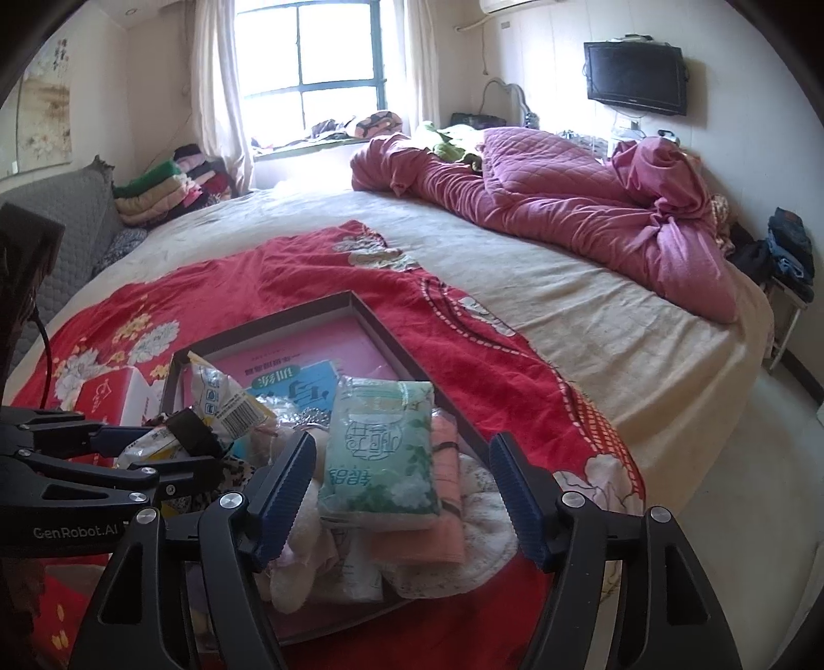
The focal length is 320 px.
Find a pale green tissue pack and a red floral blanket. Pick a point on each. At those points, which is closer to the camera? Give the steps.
Pale green tissue pack: at (379, 482), depth ≈ 11.9 cm
Red floral blanket: at (484, 366), depth ≈ 28.2 cm
Compare the depths: 11.9 < 28.2
Closer to the camera: pale green tissue pack
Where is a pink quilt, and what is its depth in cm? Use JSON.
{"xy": [639, 215], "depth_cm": 48.2}
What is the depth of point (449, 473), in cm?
15.1
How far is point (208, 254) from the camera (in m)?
0.688
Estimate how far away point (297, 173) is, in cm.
243.8
